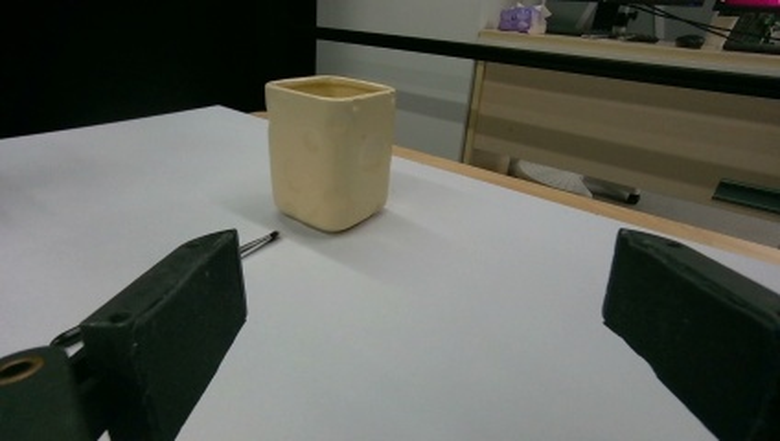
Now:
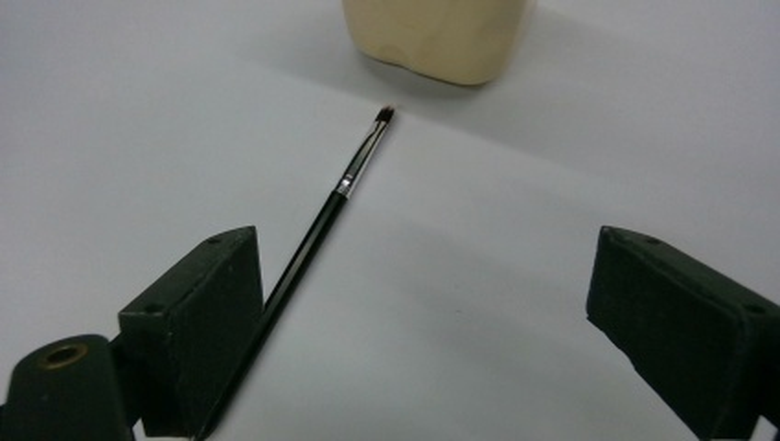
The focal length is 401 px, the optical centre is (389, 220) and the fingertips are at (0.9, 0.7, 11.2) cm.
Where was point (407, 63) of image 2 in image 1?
[297, 215]
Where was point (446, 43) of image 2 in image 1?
[313, 200]
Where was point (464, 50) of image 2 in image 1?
[322, 205]
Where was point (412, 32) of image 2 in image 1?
[297, 193]
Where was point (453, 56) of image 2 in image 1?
[317, 208]
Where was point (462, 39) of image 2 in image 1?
[319, 197]
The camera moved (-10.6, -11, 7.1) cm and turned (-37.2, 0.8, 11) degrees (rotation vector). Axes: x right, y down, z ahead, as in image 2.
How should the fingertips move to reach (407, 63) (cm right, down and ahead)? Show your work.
In image 1: (297, 215)
Lens distortion: small
With the camera's turn undone = (297, 215) rotated by (37.2, -0.8, -11) degrees = (238, -64)
Parallax in x = 238 - 407 = -169 px
Pixels from centre = 238 - 389 = -151 px
Depth = (focal length · move right - pixels from centre · move ahead) / parallax = (401 · (-10.6) - (-151) · 7.1) / (-169) = (-4250.6 - (-1072.1)) / (-169) = -3178.5 / (-169) = 18.8 cm
Right of the camera = (x - centre x) · depth / focal length = (407 - 389) · 18.8 / 401 = 0.8 cm
Down from the camera = (y - centre y) · depth / focal length = (63 - 220) · 18.8 / 401 = -7.4 cm
From the fingertips = (right, down, depth) - fingertips = (0.8, -7.4, 18.8) - (0.9, 0.7, 11.2) = (-0.1, -8.1, 7.6) cm
Is that point where the fingertips would close? no
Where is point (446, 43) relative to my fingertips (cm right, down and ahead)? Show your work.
In image 1: (313, 200)
Lens distortion: small
With the camera's turn undone = (313, 200) rotated by (37.2, -0.8, -11) degrees = (251, -92)
Parallax in x = 251 - 446 = -195 px
Pixels from centre = 251 - 389 = -138 px
Depth = (focal length · move right - pixels from centre · move ahead) / parallax = (401 · (-10.6) - (-138) · 7.1) / (-195) = (-4250.6 - (-979.8)) / (-195) = -3270.8 / (-195) = 16.8 cm
Right of the camera = (x - centre x) · depth / focal length = (446 - 389) · 16.8 / 401 = 2.4 cm
Down from the camera = (y - centre y) · depth / focal length = (43 - 220) · 16.8 / 401 = -7.4 cm
From the fingertips = (right, down, depth) - fingertips = (2.4, -7.4, 16.8) - (0.9, 0.7, 11.2) = (1.5, -8.1, 5.6) cm
Is that point where the fingertips would close? no
